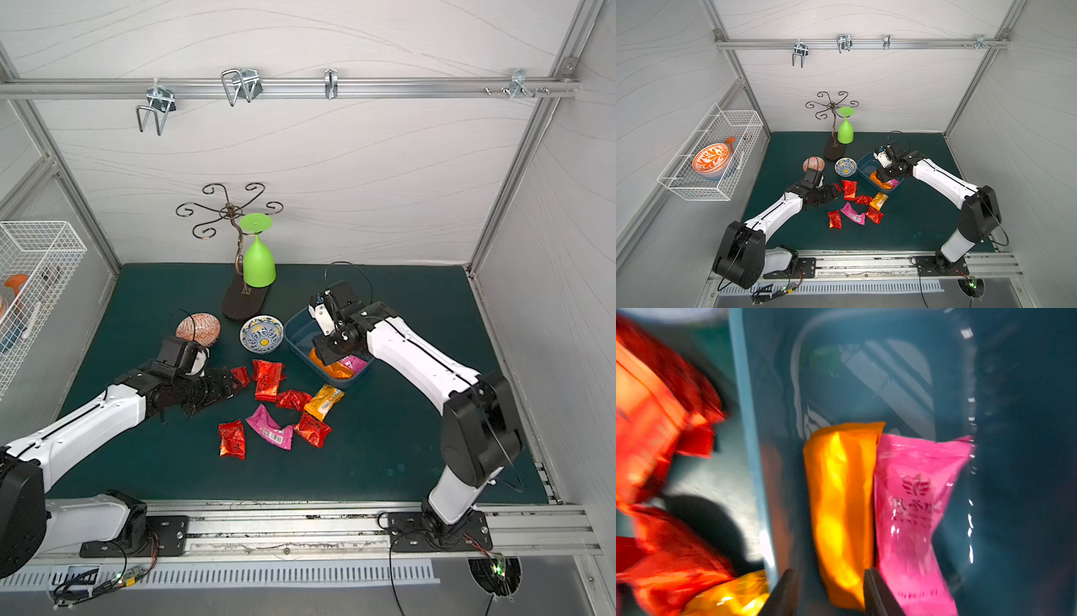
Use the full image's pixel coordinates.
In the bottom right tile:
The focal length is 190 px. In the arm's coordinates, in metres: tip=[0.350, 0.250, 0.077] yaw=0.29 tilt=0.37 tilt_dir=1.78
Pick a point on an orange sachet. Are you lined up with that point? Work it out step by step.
Orange sachet: pixel (841, 499)
Spot straight below the gripper: (820, 552)
Error right in the image ≈ 0.013 m
Error up in the image ≈ 0.035 m
Image right, in the arm's axes = (cos(yaw), sin(yaw)) = (cos(0.29), sin(0.29)) = (0.958, 0.286)
Image up, in the arm's axes = (-sin(yaw), cos(yaw)) = (-0.286, 0.958)
Move = error right × image right + error up × image up = 0.013 × (0.958, 0.286) + 0.035 × (-0.286, 0.958) = (0.002, 0.037) m
New position = tip + move = (0.350, 0.250) + (0.002, 0.037) = (0.352, 0.287) m
Length of the move = √(0.002² + 0.037²) = 0.037 m
Lined up (within 0.02 m)? 0.037 ≥ 0.02, so no
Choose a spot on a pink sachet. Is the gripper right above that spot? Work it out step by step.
Pink sachet: pixel (915, 514)
Spot straight below the gripper: (820, 552)
Error right in the image ≈ 0.063 m
Error up in the image ≈ 0.024 m
Image right, in the arm's axes = (cos(yaw), sin(yaw)) = (cos(0.29), sin(0.29)) = (0.958, 0.286)
Image up, in the arm's axes = (-sin(yaw), cos(yaw)) = (-0.286, 0.958)
Move = error right × image right + error up × image up = 0.063 × (0.958, 0.286) + 0.024 × (-0.286, 0.958) = (0.053, 0.041) m
New position = tip + move = (0.350, 0.250) + (0.053, 0.041) = (0.403, 0.291) m
Length of the move = √(0.053² + 0.041²) = 0.067 m
Lined up (within 0.02 m)? 0.067 ≥ 0.02, so no
